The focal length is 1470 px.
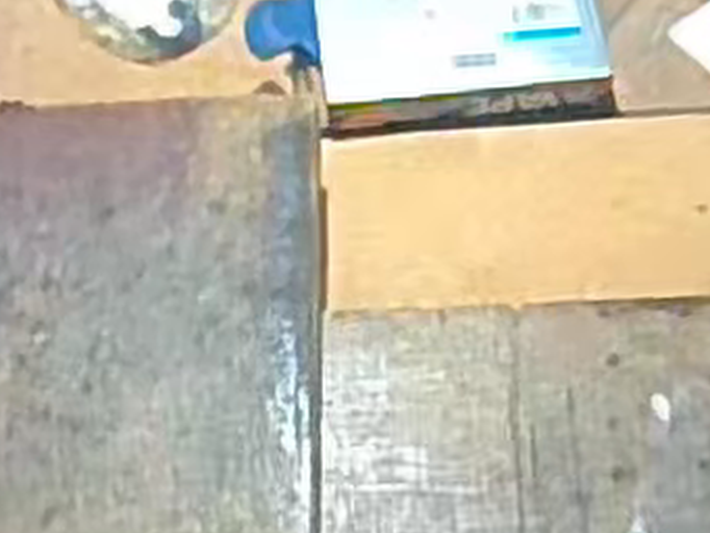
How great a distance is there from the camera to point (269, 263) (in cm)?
61.3

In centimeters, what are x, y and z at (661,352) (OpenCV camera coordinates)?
(12.8, 3.6, 61.5)

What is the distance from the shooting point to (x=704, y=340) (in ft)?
2.027

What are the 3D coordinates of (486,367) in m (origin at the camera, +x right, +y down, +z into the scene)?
(0.055, 0.042, 0.616)

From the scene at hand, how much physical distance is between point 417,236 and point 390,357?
0.279 ft

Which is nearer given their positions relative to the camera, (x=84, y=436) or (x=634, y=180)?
(x=84, y=436)

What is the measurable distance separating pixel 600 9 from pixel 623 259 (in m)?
0.142

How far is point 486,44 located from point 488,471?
0.734ft

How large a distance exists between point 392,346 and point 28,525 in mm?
169

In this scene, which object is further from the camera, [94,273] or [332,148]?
[332,148]

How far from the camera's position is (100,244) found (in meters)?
0.618

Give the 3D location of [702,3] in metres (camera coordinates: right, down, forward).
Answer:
(0.178, -0.135, 0.760)

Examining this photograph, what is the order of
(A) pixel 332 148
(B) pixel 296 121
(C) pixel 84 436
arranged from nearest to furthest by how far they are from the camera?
(C) pixel 84 436 < (B) pixel 296 121 < (A) pixel 332 148

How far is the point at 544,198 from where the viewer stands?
27.42 inches

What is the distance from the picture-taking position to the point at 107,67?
0.748 meters

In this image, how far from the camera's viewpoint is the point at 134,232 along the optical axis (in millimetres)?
620

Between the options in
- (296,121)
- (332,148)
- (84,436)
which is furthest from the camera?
(332,148)

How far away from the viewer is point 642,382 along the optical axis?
0.607m

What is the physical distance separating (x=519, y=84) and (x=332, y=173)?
9.9cm

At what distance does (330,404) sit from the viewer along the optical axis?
609 mm

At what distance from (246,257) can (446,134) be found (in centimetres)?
15.2

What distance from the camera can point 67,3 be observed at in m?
0.766
